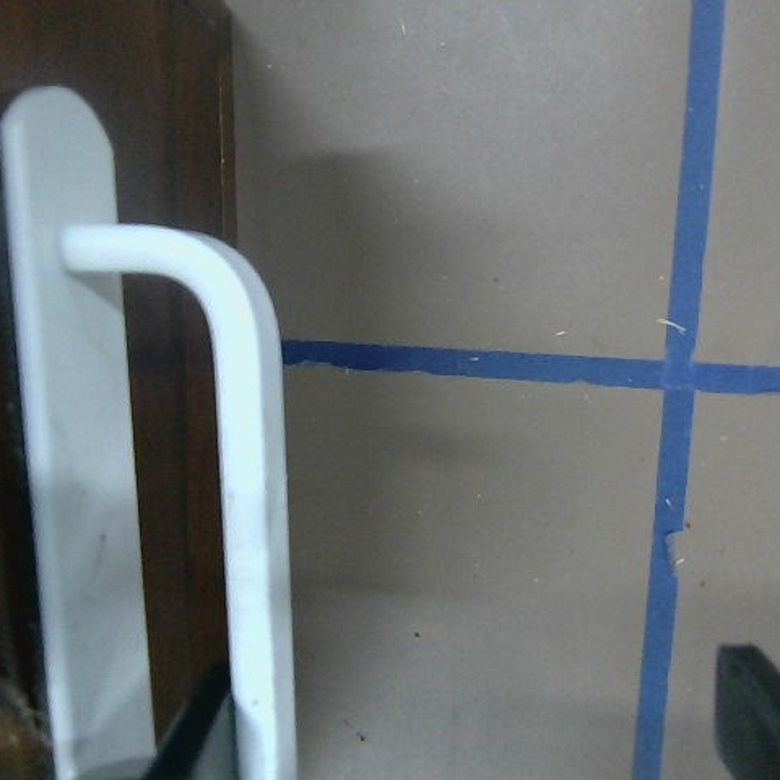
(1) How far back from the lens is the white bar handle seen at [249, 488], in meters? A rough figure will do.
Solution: roughly 0.13 m
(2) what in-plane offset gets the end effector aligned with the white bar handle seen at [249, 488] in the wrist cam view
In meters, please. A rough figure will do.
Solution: left 0.04 m, up 0.04 m
